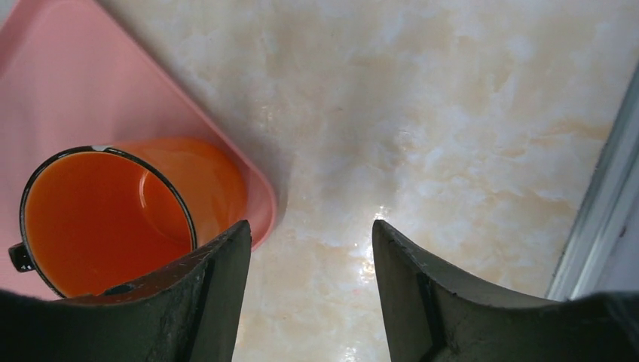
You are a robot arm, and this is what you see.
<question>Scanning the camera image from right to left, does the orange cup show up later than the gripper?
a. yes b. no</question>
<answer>a</answer>
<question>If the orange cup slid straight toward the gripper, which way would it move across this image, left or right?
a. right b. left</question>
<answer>a</answer>
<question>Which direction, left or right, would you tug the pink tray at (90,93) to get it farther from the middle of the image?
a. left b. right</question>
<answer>a</answer>
